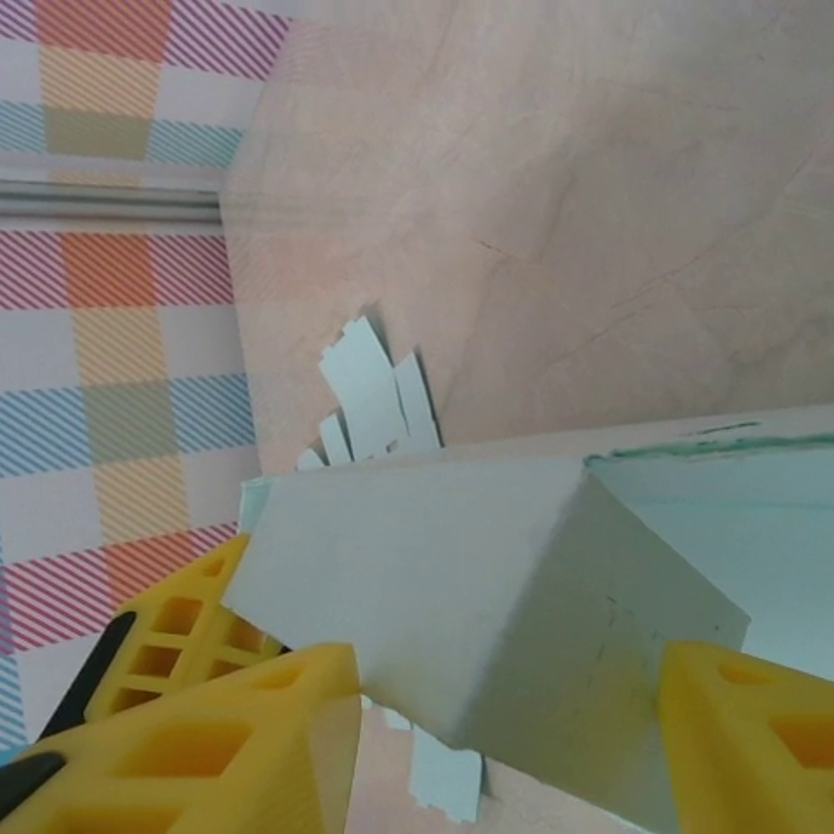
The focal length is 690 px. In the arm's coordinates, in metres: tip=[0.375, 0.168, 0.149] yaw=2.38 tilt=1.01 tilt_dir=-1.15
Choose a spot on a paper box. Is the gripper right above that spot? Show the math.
Paper box: at (469, 591)
Spot straight below the gripper: (506, 676)
Gap right in the picture ≈ -0.003 m
Gap up in the picture ≈ 0.013 m
Picture right, in the arm's axes = (cos(yaw), sin(yaw)) = (cos(2.38), sin(2.38)) = (-0.724, 0.690)
Picture up, in the arm's axes = (-sin(yaw), cos(yaw)) = (-0.690, -0.724)
Move = gap right × picture right + gap up × picture up = -0.003 × (-0.724, 0.690) + 0.013 × (-0.690, -0.724) = (-0.007, -0.011) m
New position = tip + move = (0.375, 0.168) + (-0.007, -0.011) = (0.368, 0.157) m
Length of the move = √((-0.007)² + (-0.011)²) = 0.013 m
Lined up (within 0.02 m)? 0.013 < 0.02, so yes
